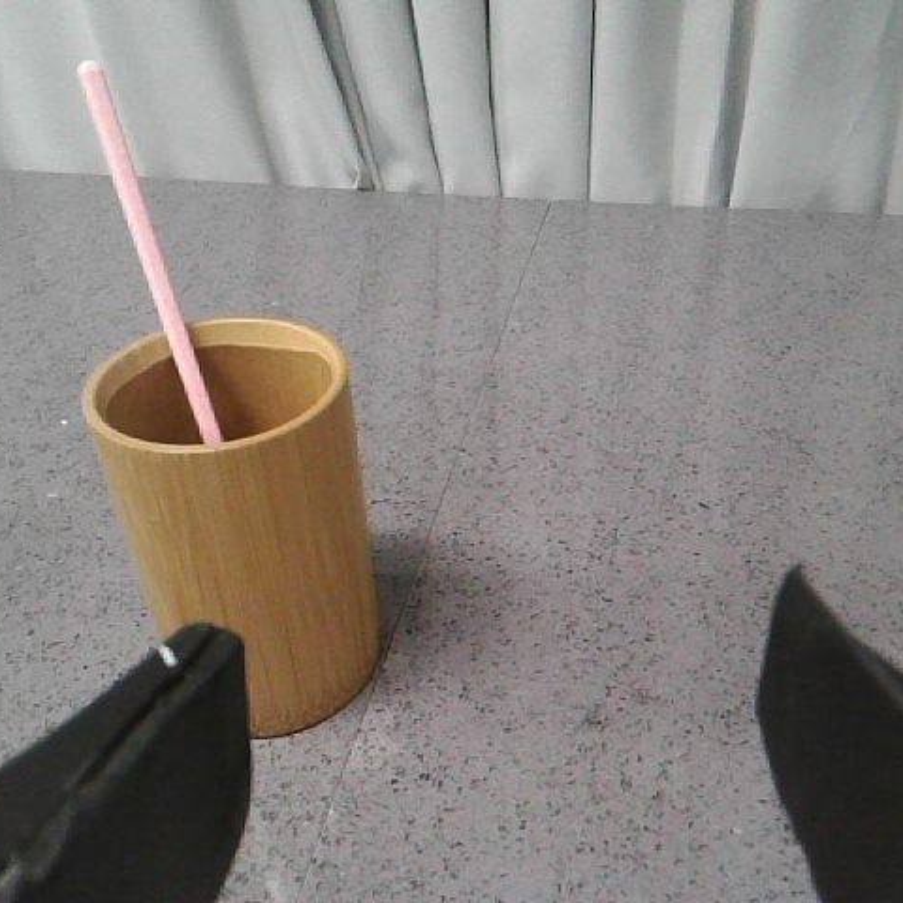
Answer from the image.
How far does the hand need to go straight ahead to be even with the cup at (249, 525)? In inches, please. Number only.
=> 6.2
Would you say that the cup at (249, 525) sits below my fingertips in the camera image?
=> no
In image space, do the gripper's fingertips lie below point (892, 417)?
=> yes
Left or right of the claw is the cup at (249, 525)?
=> left
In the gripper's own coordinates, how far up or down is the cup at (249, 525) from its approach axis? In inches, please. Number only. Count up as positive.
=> -2.2
